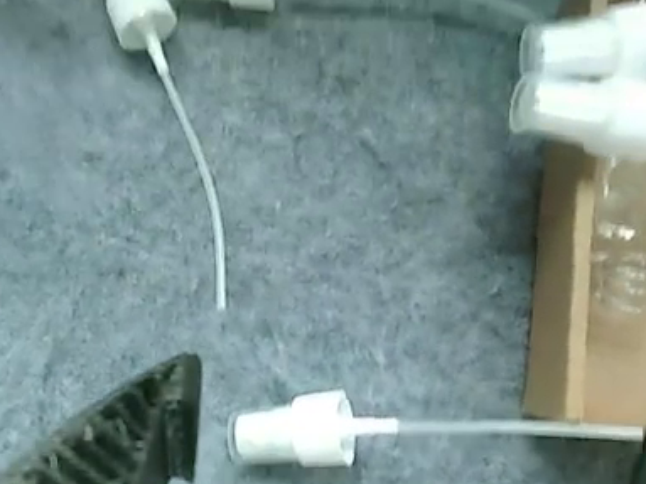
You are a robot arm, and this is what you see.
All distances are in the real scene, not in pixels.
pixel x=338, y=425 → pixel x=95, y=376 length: 93 mm.
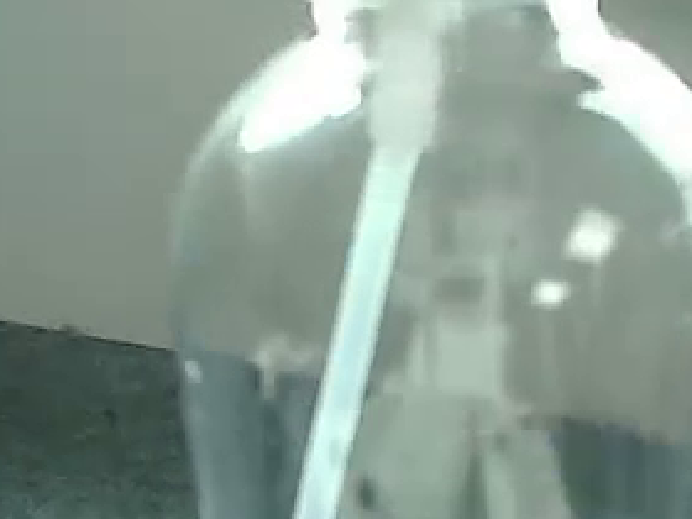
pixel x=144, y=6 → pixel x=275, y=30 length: 55 mm.
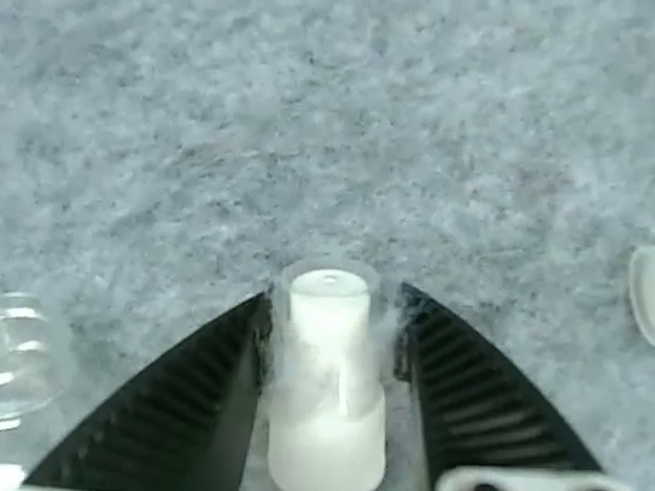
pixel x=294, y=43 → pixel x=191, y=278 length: 50 mm.
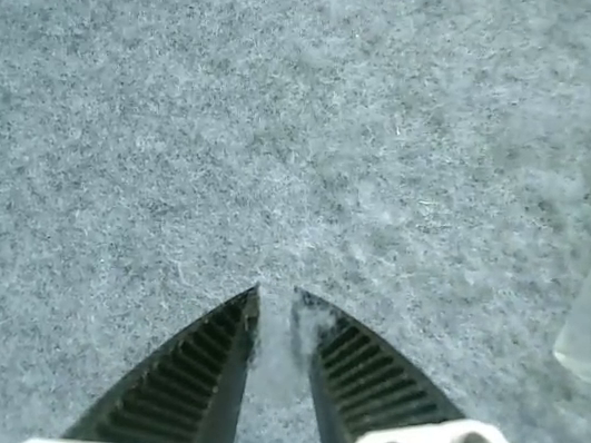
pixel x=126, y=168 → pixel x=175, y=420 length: 118 mm.
